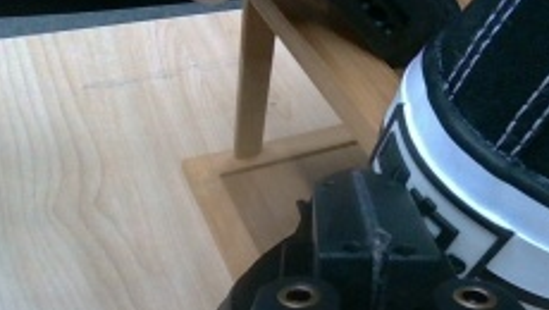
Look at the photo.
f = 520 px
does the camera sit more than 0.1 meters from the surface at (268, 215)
yes

